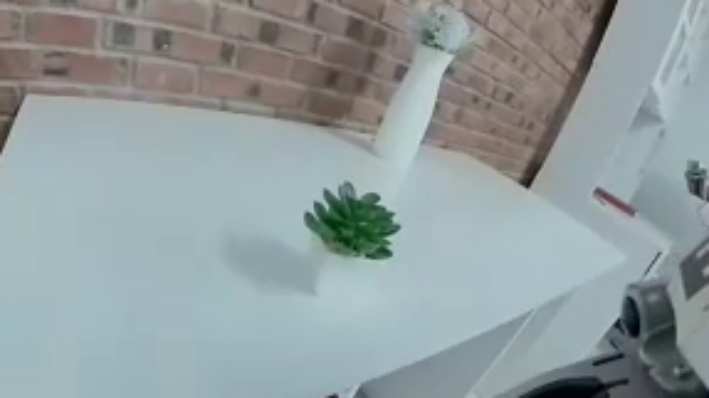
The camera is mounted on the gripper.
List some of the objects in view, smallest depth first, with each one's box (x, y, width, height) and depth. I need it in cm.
green potted succulent: [304, 183, 96, 111], 26.8 cm
white vase: [311, 237, 79, 62], 28.3 cm
white vase: [373, 44, 82, 134], 72.1 cm

